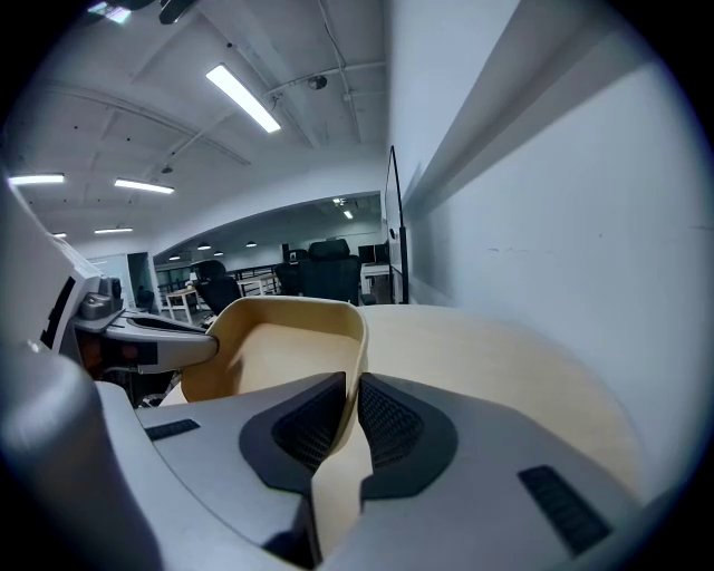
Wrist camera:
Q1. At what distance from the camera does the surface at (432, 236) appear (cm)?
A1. Looks like 138.3 cm.

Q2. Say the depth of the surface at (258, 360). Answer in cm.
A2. 14.4 cm or so.

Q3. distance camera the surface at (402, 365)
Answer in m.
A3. It's about 0.370 m away.

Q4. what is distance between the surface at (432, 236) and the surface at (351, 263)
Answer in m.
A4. It comes to 0.762 m.

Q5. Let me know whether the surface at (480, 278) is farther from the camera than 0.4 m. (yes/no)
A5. Yes

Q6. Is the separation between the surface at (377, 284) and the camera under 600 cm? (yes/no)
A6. Yes

